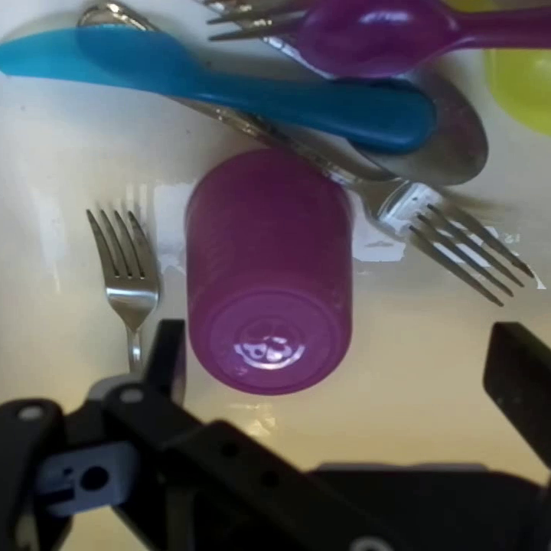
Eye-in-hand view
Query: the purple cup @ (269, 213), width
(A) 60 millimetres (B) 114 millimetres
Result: A
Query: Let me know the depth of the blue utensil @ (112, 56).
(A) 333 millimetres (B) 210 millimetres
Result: B
